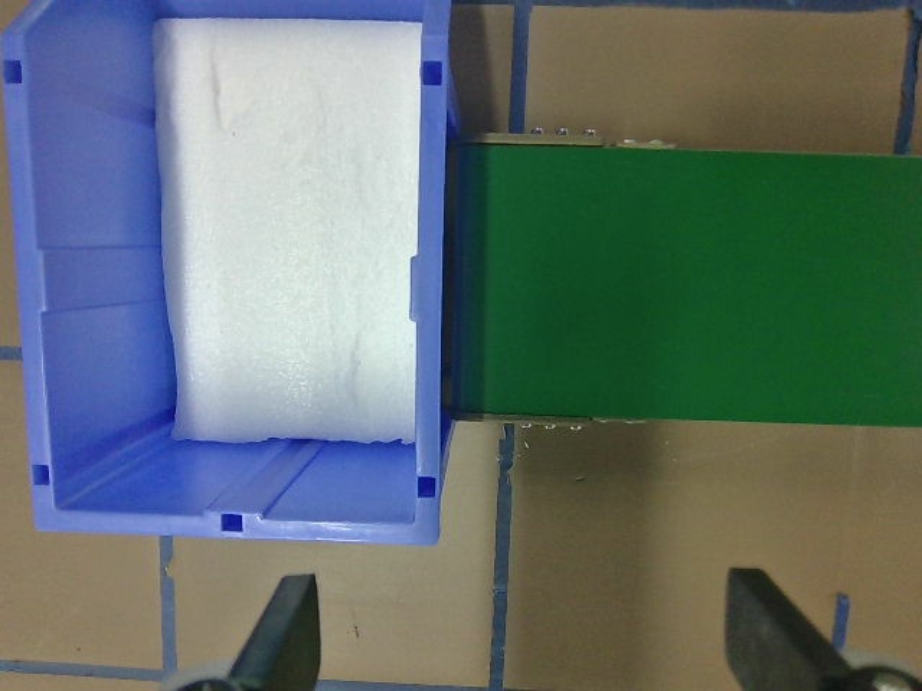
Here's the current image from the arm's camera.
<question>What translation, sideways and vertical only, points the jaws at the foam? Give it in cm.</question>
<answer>left by 11.7, up by 17.0</answer>
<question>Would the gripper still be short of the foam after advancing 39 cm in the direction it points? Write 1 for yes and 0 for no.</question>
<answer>0</answer>
